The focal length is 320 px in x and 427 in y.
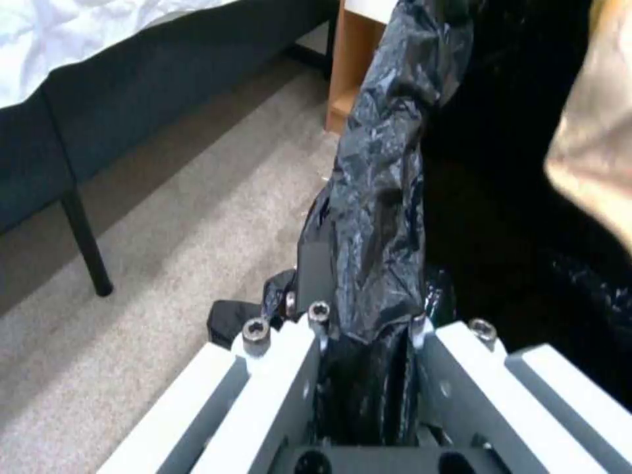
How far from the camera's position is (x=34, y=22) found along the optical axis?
312 mm

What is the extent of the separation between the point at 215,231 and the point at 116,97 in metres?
0.293

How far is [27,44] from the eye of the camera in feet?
1.026

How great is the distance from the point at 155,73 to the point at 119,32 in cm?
11.3

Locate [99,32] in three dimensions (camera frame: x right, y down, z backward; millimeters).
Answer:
(-258, -181, -380)

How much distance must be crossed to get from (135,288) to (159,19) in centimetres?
36.0

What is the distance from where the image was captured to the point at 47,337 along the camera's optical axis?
1.744 ft

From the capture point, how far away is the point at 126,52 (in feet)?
1.519

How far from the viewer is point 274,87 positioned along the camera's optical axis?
1.148 meters

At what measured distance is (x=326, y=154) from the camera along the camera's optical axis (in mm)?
945

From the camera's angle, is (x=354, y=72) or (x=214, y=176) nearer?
(x=214, y=176)

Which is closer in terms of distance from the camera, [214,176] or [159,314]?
[159,314]

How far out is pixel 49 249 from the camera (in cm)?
63.3

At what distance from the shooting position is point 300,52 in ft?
4.283

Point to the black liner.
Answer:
(388, 184)

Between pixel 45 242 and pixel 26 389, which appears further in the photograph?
pixel 45 242

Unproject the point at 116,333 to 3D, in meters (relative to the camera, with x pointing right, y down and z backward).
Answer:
(-0.343, 0.127, -0.550)

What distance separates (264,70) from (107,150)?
84.2cm
